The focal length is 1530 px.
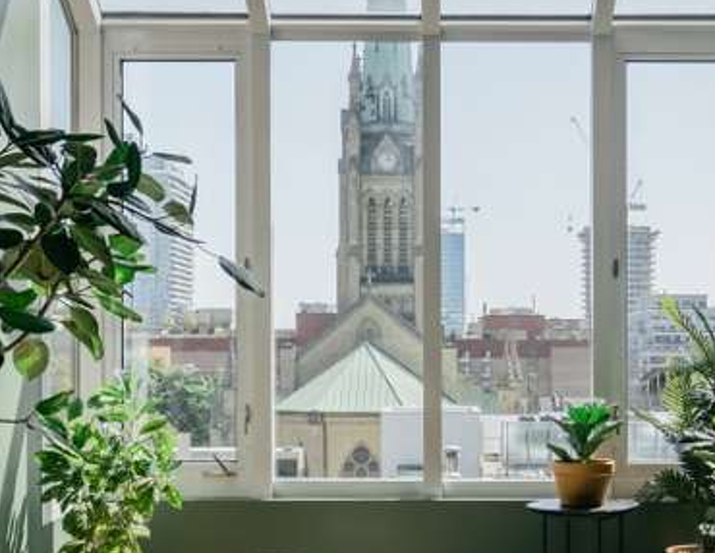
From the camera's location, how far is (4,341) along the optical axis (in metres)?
4.86

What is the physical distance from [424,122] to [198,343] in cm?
126

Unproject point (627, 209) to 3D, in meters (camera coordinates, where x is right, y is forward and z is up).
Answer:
(1.09, 6.11, 0.27)

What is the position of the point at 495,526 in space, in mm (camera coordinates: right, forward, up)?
(527, 5835, -952)

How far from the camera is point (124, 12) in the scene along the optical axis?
6115mm

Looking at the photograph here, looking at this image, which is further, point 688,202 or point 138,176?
point 688,202

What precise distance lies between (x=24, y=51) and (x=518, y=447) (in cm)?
246

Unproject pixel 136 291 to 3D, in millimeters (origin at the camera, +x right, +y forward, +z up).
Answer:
(-872, 6102, -56)

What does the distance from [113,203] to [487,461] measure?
2744 mm

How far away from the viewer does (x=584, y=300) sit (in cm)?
614

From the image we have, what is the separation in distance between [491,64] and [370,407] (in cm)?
146

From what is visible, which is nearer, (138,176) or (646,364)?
(138,176)

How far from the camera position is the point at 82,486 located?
5031 mm

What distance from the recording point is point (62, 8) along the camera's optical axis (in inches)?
232

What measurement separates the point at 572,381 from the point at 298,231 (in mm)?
1261

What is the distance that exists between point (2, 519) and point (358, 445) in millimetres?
1680

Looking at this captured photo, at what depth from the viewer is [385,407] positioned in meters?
6.12

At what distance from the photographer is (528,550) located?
19.1 ft

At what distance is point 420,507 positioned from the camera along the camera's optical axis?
19.2 ft

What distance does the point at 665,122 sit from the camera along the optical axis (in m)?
6.11
